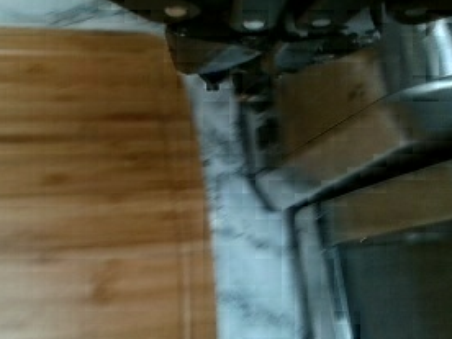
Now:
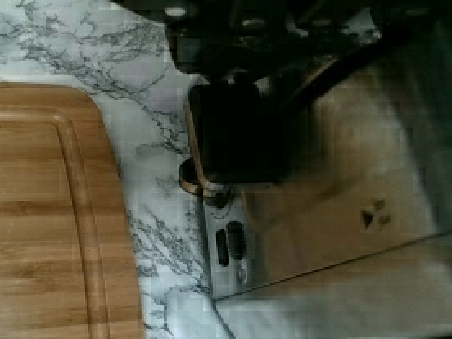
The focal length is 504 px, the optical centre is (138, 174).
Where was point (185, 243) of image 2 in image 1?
[231, 143]
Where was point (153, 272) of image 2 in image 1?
[209, 162]
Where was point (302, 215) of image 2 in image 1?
[313, 105]
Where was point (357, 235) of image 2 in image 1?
[345, 106]
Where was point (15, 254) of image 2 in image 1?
[124, 146]
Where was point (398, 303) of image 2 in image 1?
[363, 144]
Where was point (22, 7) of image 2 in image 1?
out of view
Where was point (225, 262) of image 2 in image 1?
[262, 148]
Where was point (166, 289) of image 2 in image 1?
[218, 173]
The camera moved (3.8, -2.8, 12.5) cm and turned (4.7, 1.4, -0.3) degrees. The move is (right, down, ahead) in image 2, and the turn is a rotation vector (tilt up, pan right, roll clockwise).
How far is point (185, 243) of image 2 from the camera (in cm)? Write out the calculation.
Same point in image 1: (231, 143)
Lens distortion: small
Without the rotation = (231, 143) rotated by (-4.7, -1.4, 0.3) degrees = (218, 185)
Shift in y = 185 - 243 = -58 px
Pixels from centre = 185 - 174 = 11 px
Depth = (focal length · move down - pixels from centre · move ahead) / shift = (504 · (-2.8) - 11 · 12.5) / (-58) = (-1411.2 - 137.5) / (-58) = -1548.7 / (-58) = 26.7 cm
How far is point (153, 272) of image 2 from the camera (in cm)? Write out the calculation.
Same point in image 1: (209, 162)
Lens distortion: small
Without the rotation = (209, 162) rotated by (-4.7, -1.4, 0.3) degrees = (197, 204)
Shift in y = 204 - 272 = -68 px
Pixels from centre = 204 - 174 = 30 px
Depth = (focal length · move down - pixels from centre · move ahead) / shift = (504 · (-2.8) - 30 · 12.5) / (-68) = (-1411.2 - 375) / (-68) = -1786.2 / (-68) = 26.3 cm
